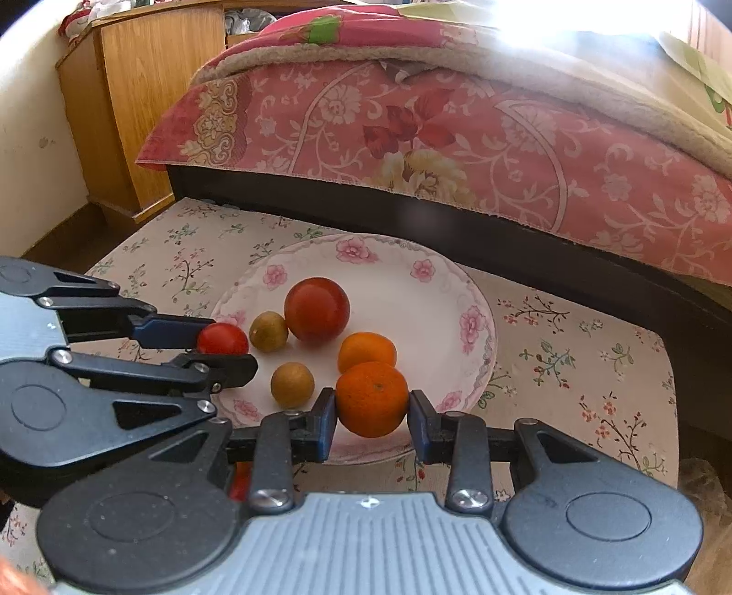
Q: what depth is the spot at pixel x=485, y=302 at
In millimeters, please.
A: 207
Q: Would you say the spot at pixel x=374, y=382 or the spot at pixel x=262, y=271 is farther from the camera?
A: spot at pixel x=262, y=271
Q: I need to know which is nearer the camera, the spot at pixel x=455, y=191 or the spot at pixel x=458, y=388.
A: spot at pixel x=458, y=388
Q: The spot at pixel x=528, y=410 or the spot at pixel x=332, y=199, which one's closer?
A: spot at pixel x=528, y=410
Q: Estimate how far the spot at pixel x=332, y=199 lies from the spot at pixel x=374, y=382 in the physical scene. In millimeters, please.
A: 225
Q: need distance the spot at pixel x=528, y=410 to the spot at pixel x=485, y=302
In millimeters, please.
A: 74
